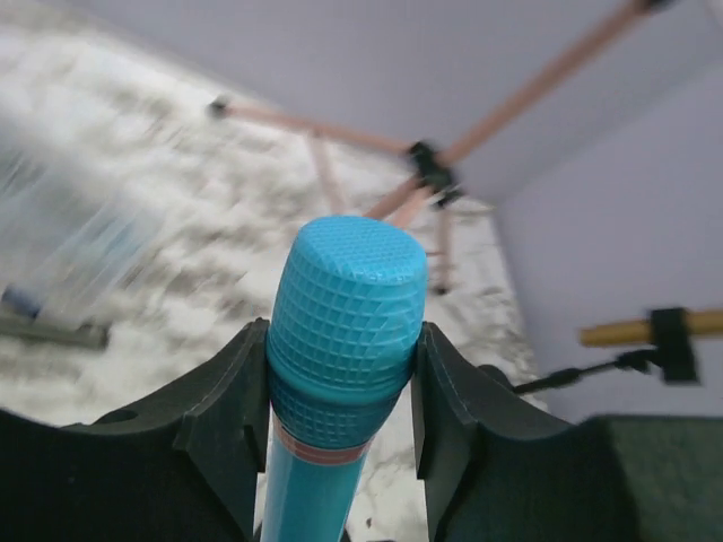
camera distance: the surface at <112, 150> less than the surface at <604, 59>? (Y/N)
Y.
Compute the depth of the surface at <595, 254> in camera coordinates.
About 82.5 cm.
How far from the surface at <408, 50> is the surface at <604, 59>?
I'd say 33.4 cm.
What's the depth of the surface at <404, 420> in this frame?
Looks like 57.0 cm.
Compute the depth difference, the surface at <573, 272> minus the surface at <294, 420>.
Around 72.4 cm deeper.
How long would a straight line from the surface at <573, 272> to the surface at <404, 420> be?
Approximately 49.0 cm.
